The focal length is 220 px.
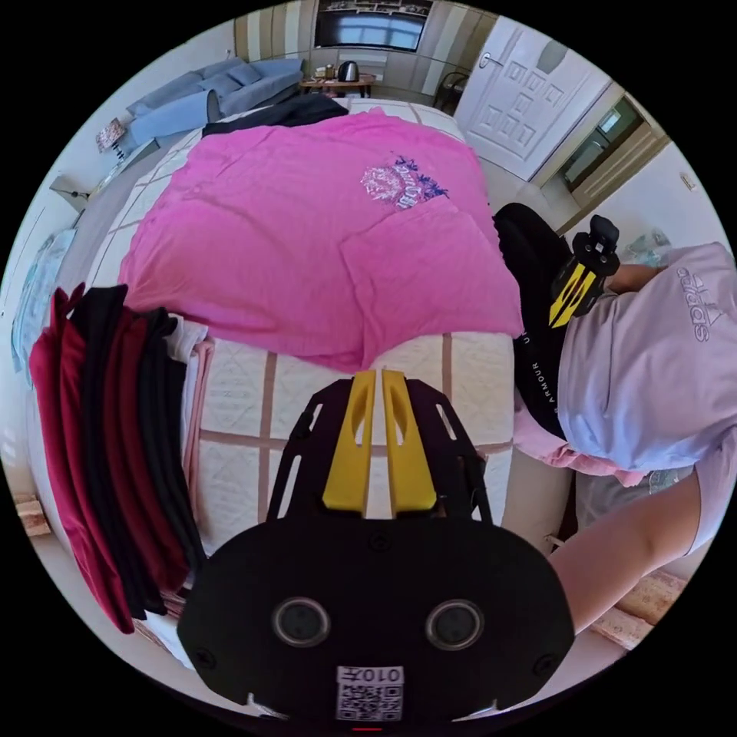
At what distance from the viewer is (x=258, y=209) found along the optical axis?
23.2 centimetres

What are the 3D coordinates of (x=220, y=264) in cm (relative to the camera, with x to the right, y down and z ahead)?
(-19.6, -14.6, 21.8)

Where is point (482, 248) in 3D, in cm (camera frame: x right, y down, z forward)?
(16.5, -18.9, 26.0)

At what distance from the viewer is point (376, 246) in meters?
0.234

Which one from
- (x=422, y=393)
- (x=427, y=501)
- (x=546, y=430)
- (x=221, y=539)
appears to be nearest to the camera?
(x=427, y=501)

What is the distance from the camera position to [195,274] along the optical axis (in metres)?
0.213

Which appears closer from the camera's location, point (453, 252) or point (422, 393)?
point (422, 393)

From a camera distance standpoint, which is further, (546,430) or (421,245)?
(546,430)

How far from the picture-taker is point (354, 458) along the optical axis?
7.5 cm

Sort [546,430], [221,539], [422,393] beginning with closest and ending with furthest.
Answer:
[422,393]
[221,539]
[546,430]

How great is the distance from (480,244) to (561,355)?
0.254 metres

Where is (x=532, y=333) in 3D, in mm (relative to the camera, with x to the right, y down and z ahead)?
(329, -87, 362)

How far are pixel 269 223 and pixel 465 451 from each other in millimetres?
332

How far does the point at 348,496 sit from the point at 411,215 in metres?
0.328

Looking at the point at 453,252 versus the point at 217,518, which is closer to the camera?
the point at 217,518

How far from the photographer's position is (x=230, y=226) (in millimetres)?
225

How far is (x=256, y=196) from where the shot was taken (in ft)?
0.771

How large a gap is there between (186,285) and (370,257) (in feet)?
0.812

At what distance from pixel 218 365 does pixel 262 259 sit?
0.449 feet

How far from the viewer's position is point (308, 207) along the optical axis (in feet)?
0.780

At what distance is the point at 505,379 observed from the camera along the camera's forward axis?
0.250 meters

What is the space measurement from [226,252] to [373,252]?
0.642 feet

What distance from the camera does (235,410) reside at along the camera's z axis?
0.203 metres
